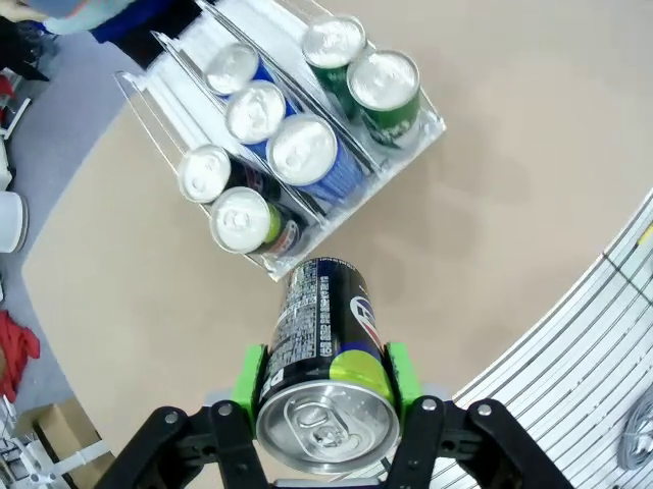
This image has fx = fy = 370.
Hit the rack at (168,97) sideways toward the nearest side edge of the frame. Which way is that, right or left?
left
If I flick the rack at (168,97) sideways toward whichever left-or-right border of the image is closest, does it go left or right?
left
